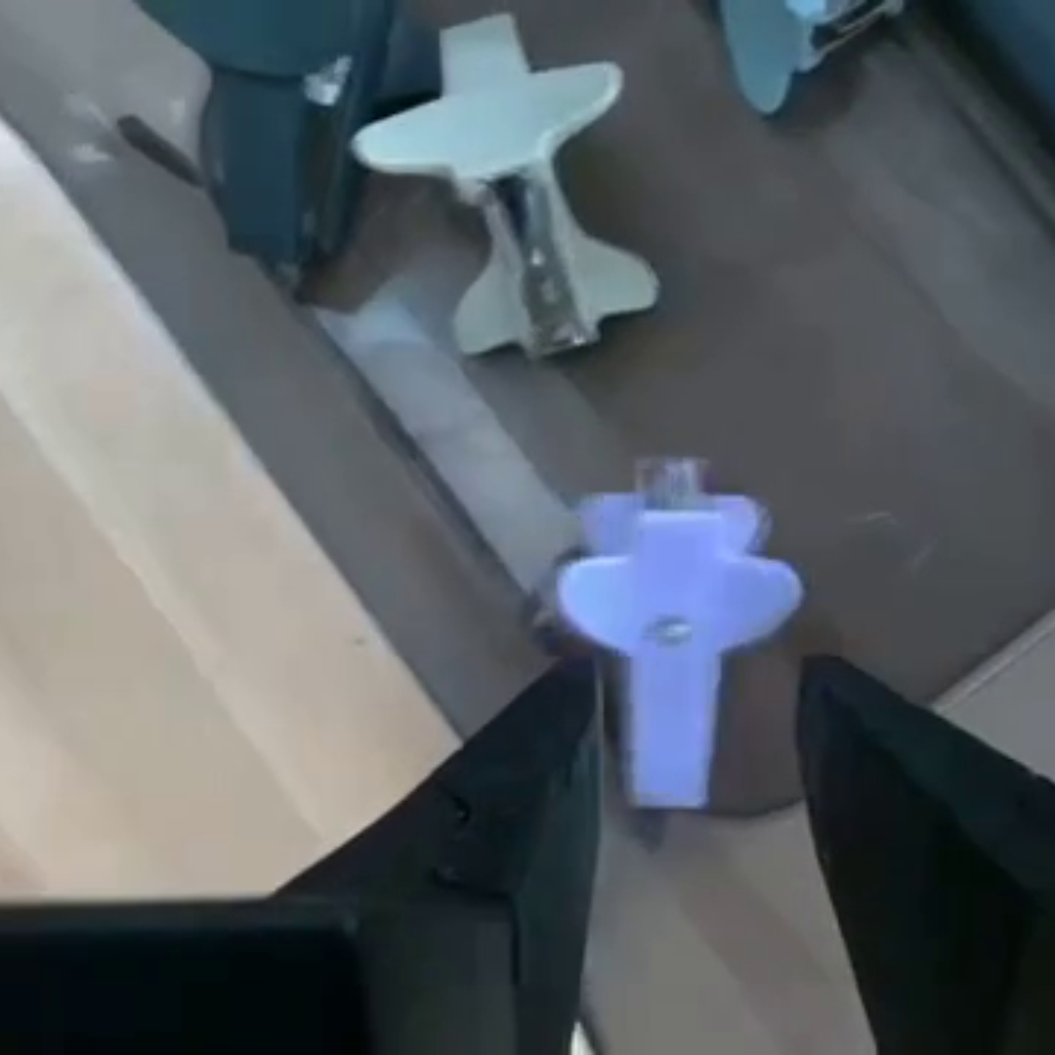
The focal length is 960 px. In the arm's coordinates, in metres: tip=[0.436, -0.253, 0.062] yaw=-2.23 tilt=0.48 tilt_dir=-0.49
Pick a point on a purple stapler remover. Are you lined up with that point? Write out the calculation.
Purple stapler remover: pixel (669, 619)
Going straight down, the gripper lands at: (713, 687)
Gap right in the picture ≈ -0.006 m
Gap up in the picture ≈ 0.008 m
Picture right, in the arm's axes = (cos(yaw), sin(yaw)) = (cos(-2.23), sin(-2.23)) = (-0.612, -0.790)
Picture up, in the arm's axes = (-sin(yaw), cos(yaw)) = (0.790, -0.612)
Move = gap right · picture right + gap up · picture up = -0.006 · (-0.612, -0.790) + 0.008 · (0.790, -0.612) = (0.010, 0.000) m
Goal = tip + move = (0.436, -0.253) + (0.010, 0.000) = (0.446, -0.253) m
Length of the move = √(0.010² + 0.000²) = 0.010 m
Lined up (within 0.02 m)? 0.010 < 0.02, so yes
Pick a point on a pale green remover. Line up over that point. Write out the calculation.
Pale green remover: pixel (502, 133)
Going straight down, the gripper lands at: (713, 687)
Gap right in the picture ≈ -0.028 m
Gap up in the picture ≈ 0.076 m
Picture right, in the arm's axes = (cos(yaw), sin(yaw)) = (cos(-2.23), sin(-2.23)) = (-0.612, -0.790)
Picture up, in the arm's axes = (-sin(yaw), cos(yaw)) = (0.790, -0.612)
Move = gap right · picture right + gap up · picture up = -0.028 · (-0.612, -0.790) + 0.076 · (0.790, -0.612) = (0.077, -0.024) m
Goal = tip + move = (0.436, -0.253) + (0.077, -0.024) = (0.513, -0.277) m
Length of the move = √(0.077² + (-0.024)²) = 0.081 m
Lined up already (within 0.02 m)? 0.081 ≥ 0.02, so no
